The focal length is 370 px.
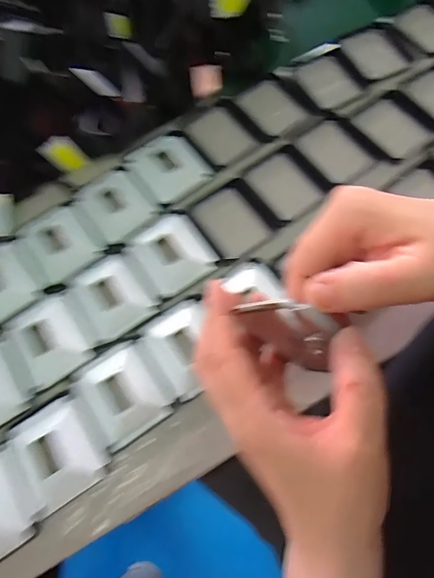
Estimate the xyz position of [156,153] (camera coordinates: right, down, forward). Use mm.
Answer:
(-65, -145, 399)

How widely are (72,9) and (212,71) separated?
17.9 centimetres

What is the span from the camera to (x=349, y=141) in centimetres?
40.7

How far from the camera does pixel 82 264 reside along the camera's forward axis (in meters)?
0.366

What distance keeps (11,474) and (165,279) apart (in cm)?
20.4

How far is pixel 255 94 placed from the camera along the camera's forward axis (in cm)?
44.1

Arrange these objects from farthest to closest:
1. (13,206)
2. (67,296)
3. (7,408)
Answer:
1. (13,206)
2. (67,296)
3. (7,408)

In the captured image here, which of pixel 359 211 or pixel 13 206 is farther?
pixel 13 206

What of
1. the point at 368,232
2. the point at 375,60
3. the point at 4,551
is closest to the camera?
the point at 368,232

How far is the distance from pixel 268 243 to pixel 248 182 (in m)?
0.072

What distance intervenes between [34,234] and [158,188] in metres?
0.133

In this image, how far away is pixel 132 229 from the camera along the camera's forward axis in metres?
0.377

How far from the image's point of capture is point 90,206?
38.0cm

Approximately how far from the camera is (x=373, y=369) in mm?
162

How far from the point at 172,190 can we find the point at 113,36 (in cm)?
22.8

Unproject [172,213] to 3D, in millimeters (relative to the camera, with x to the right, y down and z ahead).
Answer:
(-46, -77, 382)

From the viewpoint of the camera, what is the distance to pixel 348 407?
0.527 feet

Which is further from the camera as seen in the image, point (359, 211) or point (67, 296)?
point (67, 296)

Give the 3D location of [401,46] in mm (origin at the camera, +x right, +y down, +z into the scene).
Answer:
(225, -296, 455)

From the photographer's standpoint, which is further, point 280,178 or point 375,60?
point 375,60

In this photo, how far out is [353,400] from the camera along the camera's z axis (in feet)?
0.524

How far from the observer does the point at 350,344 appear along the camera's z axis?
168 mm

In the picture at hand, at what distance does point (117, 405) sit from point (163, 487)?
2.88 inches
